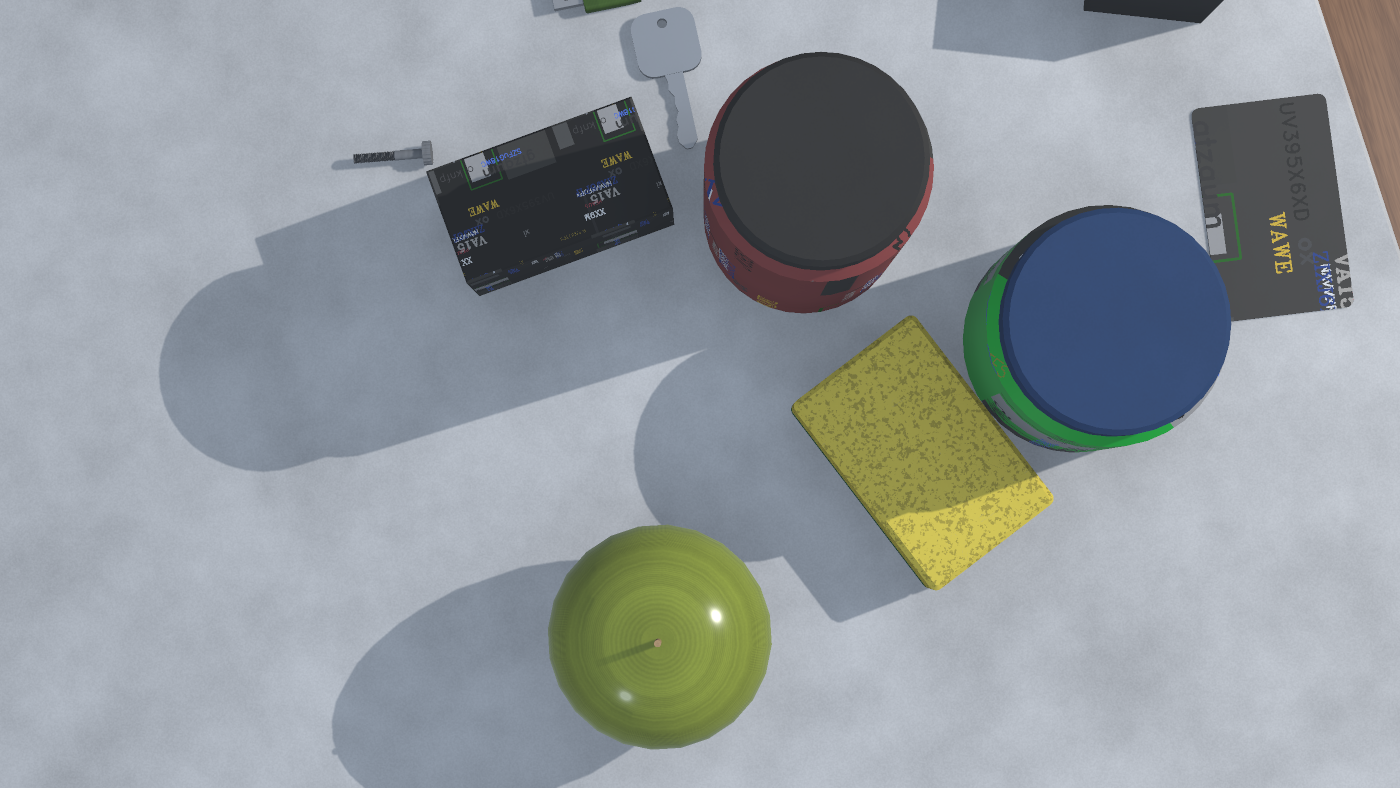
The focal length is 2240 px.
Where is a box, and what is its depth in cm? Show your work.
Position in the image: (552, 197)
Edge pixels: (449, 235), (654, 160)
Apparent size = sqrt((654 - 449)^2 + (235 - 160)^2) = 218 px
True size: about 8.2 cm
Depth = focal length * true size / apparent size = 2240 * 8.2 / 218 = 84.3 cm
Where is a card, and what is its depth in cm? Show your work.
Position in the image: (1273, 206)
Edge pixels: (1257, 101), (1286, 314)
Apparent size = sqrt((1286 - 1257)^2 + (314 - 101)^2) = 215 px
True size: about 8.6 cm
Depth = focal length * true size / apparent size = 2240 * 8.6 / 215 = 89.6 cm
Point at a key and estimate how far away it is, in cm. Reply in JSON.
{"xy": [670, 59], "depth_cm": 89.1}
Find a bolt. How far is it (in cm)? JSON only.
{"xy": [398, 155], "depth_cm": 88.5}
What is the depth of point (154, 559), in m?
0.88
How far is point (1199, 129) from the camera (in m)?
0.89
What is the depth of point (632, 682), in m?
0.81
